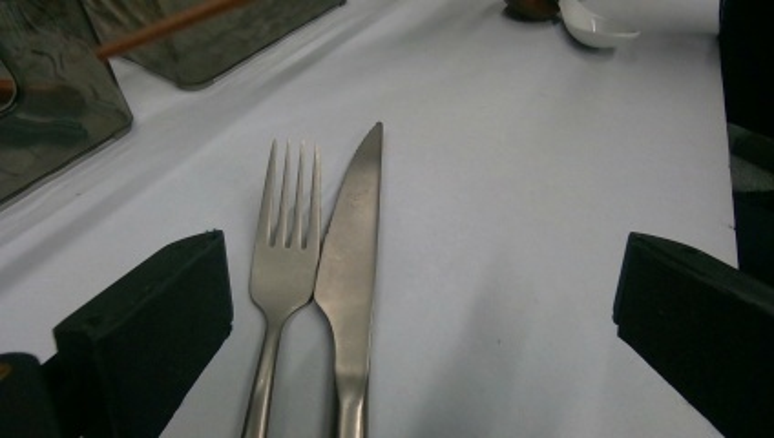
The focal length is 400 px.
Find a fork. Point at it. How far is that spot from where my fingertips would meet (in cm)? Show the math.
Where the fingertips would meet: pixel (420, 245), depth ≈ 11.4 cm
Fork: pixel (285, 258), depth ≈ 14.7 cm
Forward = object depth - fingertip depth = 14.7 - 11.4 = 3.3 cm
Right of the fingertips ≈ -4.7 cm
Down from the fingertips ≈ 0.7 cm
Distance = sqrt(forward^2 + right^2 + down^2) = sqrt(3.3^2 + (-4.7)^2 + 0.7^2) = 5.8 cm
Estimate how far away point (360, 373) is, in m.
0.123
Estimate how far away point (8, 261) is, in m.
0.135
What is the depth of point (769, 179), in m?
1.144
